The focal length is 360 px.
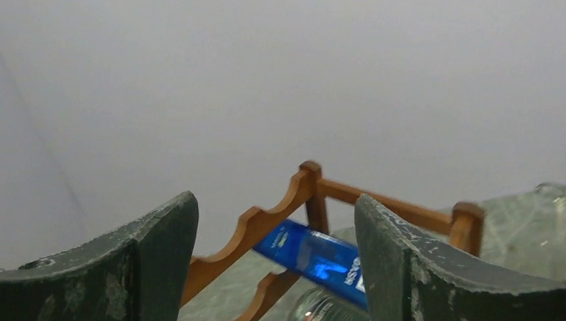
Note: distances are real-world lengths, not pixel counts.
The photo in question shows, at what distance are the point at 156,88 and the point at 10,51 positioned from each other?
22.4 cm

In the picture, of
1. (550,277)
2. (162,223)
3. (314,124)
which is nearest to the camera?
(162,223)

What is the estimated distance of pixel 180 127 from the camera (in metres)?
0.652

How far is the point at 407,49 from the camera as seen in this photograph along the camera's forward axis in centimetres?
62.2

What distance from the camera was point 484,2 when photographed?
596 millimetres

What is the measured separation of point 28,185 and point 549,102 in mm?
947

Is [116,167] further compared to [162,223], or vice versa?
[116,167]

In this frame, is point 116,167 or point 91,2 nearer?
point 91,2

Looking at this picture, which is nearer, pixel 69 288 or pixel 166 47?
pixel 69 288

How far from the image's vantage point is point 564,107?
2.281 feet

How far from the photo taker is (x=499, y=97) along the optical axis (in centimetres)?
67.5

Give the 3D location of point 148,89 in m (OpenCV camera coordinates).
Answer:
(-0.229, -0.121, 0.616)

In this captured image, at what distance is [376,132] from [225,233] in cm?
37.1

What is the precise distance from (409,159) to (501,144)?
19.5 cm

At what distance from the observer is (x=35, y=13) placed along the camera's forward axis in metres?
0.546

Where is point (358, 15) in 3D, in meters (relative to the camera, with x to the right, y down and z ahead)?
(0.126, -0.240, 0.590)

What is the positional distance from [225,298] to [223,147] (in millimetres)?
275

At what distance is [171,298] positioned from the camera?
117mm

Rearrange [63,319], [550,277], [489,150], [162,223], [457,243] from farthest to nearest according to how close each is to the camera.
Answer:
[489,150] > [550,277] > [457,243] > [162,223] > [63,319]

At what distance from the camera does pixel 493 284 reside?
0.197ft

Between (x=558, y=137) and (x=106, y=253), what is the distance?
890mm

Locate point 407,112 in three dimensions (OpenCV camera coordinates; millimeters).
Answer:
(236, -91, 673)

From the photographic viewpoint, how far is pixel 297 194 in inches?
18.25
